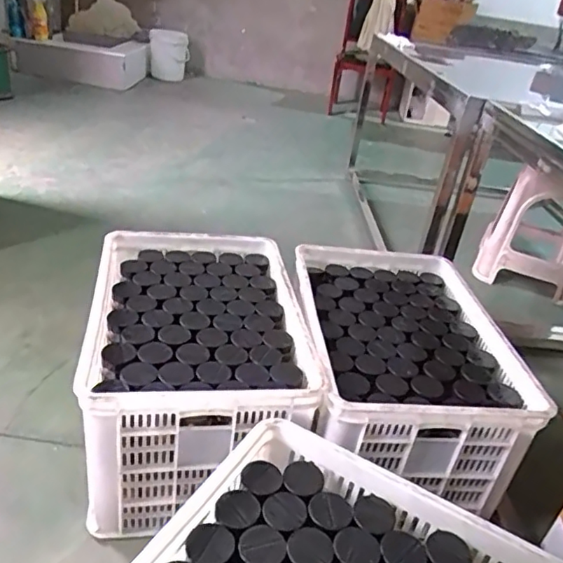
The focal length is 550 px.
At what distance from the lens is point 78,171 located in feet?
8.479

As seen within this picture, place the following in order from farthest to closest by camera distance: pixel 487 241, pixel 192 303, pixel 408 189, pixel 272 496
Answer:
pixel 408 189 → pixel 487 241 → pixel 192 303 → pixel 272 496

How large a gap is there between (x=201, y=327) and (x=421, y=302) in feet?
1.769

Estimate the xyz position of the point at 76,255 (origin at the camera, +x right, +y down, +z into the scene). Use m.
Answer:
(-0.753, -0.097, 2.009)

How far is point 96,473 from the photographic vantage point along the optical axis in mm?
957

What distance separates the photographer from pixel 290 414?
94.5cm

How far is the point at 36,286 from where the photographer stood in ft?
5.564

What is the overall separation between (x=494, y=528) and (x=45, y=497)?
85.3 centimetres

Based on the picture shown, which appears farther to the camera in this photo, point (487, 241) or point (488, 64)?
point (487, 241)

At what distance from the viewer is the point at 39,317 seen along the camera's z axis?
1.619m

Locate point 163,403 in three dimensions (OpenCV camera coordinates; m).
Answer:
(-0.194, 0.201, 0.900)

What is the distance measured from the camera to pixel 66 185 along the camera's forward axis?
2.385 meters

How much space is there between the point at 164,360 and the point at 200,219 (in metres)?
1.321

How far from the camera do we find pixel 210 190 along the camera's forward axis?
2.486 meters

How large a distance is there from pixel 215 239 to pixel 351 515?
31.64 inches

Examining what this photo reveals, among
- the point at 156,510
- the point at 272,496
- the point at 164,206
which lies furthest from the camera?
the point at 164,206

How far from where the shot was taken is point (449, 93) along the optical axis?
1.530 meters

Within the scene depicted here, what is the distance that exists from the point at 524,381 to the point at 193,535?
686 millimetres

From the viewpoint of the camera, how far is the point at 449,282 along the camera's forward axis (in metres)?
1.393

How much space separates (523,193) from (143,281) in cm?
145.8

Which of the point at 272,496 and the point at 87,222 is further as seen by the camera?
the point at 87,222

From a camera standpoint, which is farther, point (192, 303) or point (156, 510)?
point (192, 303)

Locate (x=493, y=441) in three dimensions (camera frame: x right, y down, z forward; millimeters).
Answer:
(386, 291, 996)
